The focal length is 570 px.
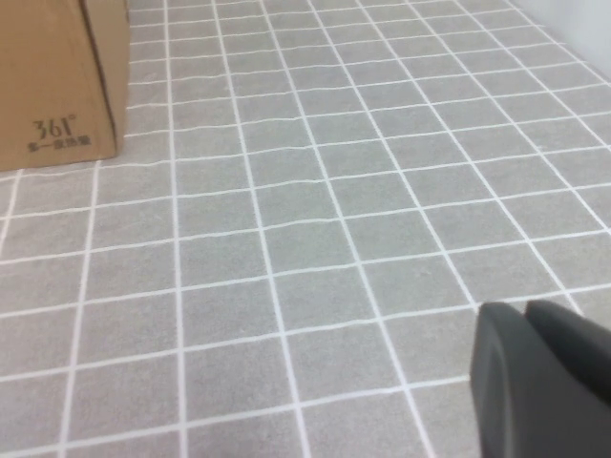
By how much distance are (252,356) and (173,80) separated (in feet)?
0.938

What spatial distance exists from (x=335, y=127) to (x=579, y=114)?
17.7cm

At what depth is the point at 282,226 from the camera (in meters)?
0.333

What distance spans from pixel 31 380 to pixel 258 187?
0.553ft

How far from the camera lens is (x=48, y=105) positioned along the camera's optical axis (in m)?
0.354

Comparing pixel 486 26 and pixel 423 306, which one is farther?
pixel 486 26

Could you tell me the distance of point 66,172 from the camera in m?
0.377

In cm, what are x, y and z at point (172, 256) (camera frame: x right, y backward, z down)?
(-6.9, -31.6, 1.1)

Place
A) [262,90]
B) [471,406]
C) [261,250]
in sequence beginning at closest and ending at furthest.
1. [471,406]
2. [261,250]
3. [262,90]

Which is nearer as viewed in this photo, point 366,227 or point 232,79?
point 366,227

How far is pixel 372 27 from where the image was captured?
0.543 m

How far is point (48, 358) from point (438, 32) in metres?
0.432

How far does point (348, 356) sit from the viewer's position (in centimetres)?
26.4

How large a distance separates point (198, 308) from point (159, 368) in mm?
37

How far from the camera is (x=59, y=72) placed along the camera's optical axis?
1.119 feet

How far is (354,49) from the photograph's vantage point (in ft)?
1.665

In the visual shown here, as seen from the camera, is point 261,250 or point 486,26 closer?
point 261,250

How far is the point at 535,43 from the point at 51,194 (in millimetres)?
416

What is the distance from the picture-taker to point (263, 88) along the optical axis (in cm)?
45.8

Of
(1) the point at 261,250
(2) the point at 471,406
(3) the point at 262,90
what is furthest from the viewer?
(3) the point at 262,90

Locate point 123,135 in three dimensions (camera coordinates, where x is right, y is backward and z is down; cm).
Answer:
(-12.2, -40.6, -7.1)

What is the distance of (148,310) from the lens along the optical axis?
28.8 cm

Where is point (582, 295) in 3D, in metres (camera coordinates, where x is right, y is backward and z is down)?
(0.143, -0.290, 0.030)
